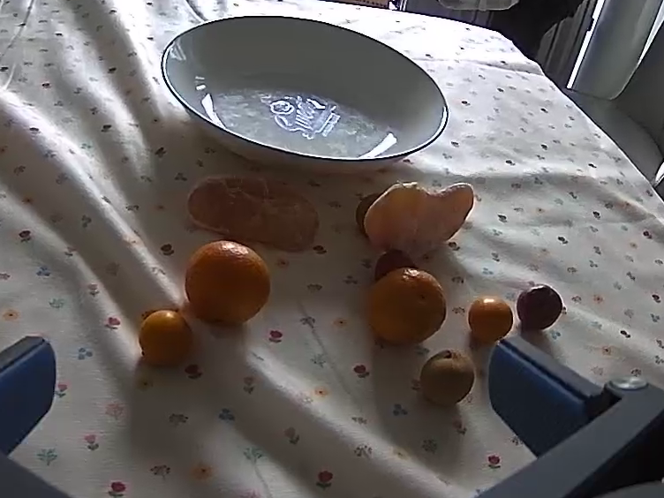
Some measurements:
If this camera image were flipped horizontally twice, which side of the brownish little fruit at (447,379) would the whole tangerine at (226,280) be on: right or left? Left
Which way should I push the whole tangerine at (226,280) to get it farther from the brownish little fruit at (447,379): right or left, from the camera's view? Left
